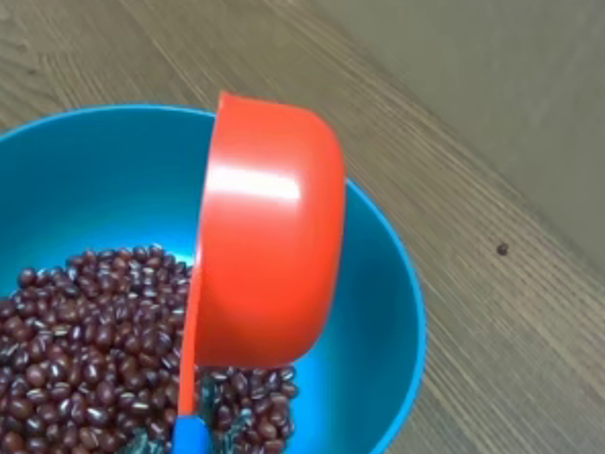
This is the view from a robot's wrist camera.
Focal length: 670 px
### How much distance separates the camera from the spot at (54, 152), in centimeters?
25 cm

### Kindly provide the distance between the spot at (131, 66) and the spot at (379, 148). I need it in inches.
7 in

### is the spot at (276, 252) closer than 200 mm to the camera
Yes

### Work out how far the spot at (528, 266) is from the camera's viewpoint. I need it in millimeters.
417 mm

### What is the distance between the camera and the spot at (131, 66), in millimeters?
460 mm

